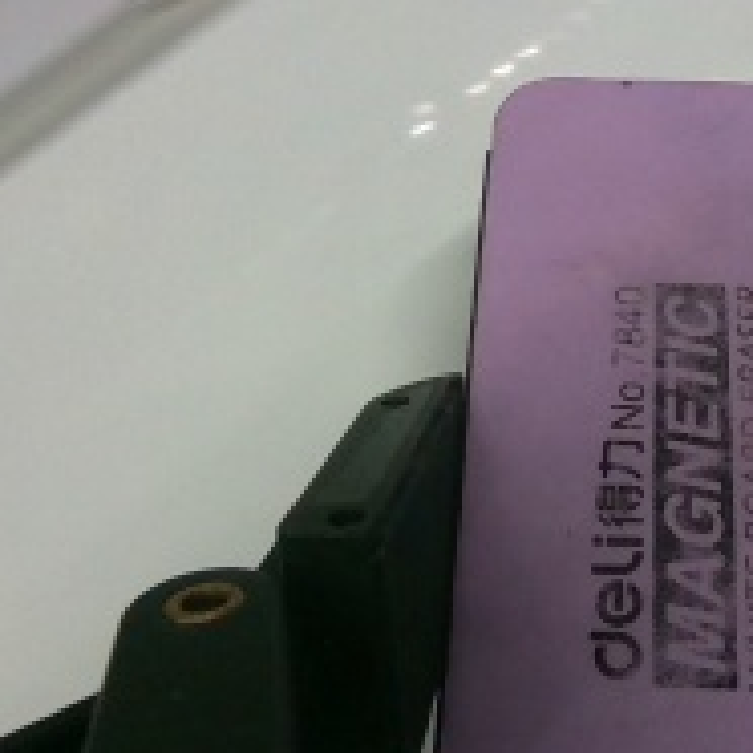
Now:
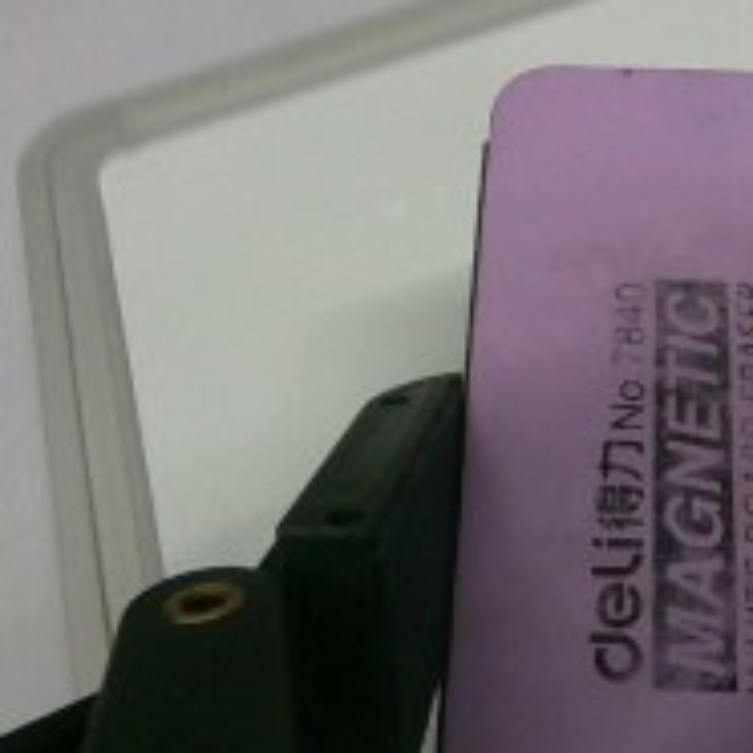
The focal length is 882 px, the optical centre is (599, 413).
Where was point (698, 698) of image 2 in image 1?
moved
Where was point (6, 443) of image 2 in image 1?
out of view
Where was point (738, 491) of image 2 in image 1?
moved
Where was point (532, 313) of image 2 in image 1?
moved
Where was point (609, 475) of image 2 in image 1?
moved
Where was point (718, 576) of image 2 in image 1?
moved
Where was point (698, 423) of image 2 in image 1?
moved
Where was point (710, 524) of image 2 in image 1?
moved
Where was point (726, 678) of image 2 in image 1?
moved
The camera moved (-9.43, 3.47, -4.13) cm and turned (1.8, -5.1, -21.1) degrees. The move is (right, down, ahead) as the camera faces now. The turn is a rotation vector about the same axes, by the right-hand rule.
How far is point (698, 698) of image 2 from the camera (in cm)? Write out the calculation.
In image 1: it moved, so can't triangulate
Depth ≈ 7.9 cm
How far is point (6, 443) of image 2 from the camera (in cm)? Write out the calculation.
In image 1: out of view, so can't triangulate
Depth ≈ 18.2 cm
